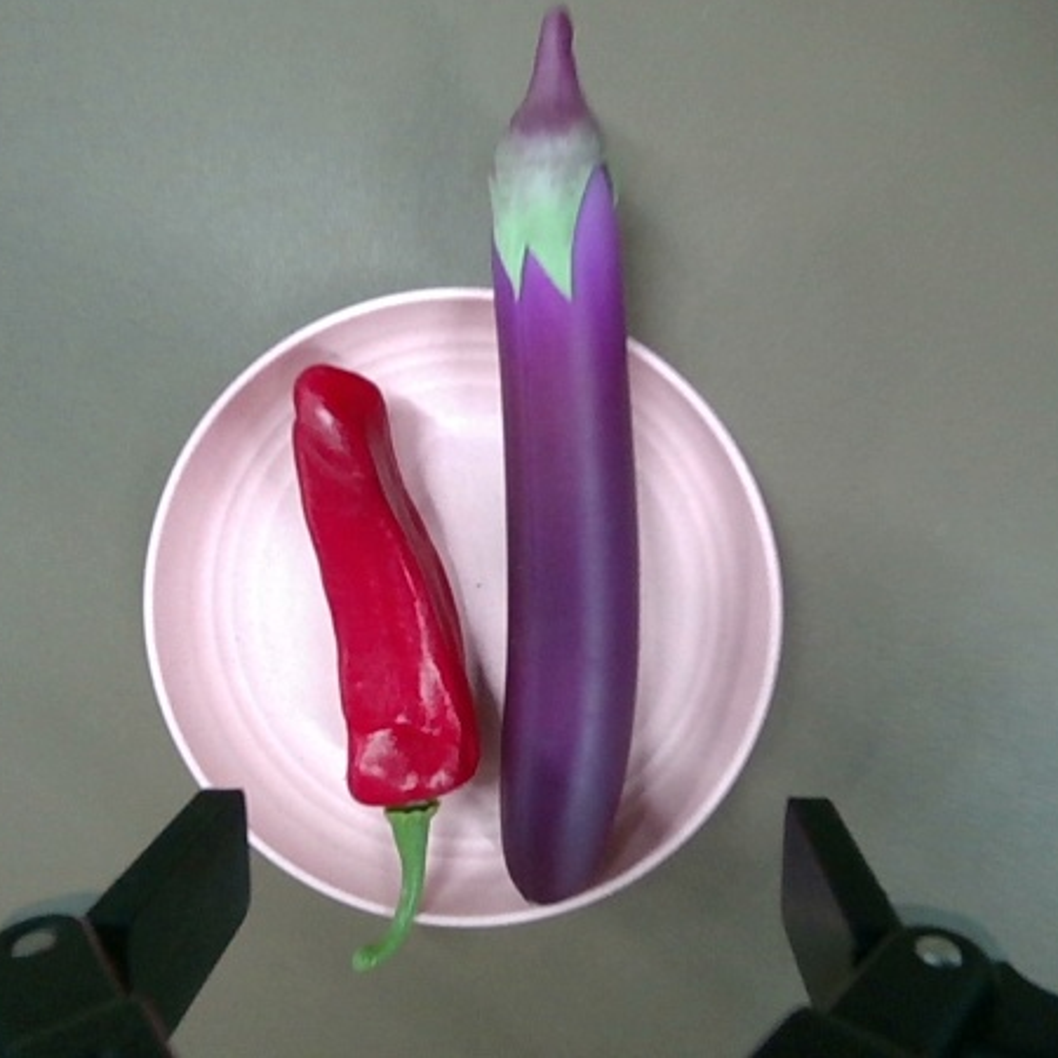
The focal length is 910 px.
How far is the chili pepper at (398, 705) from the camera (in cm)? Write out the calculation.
Actual size ≈ 16.2 cm
Opposite edges: (360, 376), (421, 897)
Size in the image = sqrt((421 - 360)^2 + (897 - 376)^2) = 525 px
Depth = focal length * actual size / size in the image = 910 * 16.2 / 525 = 28.1 cm
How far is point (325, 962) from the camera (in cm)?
31.5
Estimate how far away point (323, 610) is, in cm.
30.4
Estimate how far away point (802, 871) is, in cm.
13.6
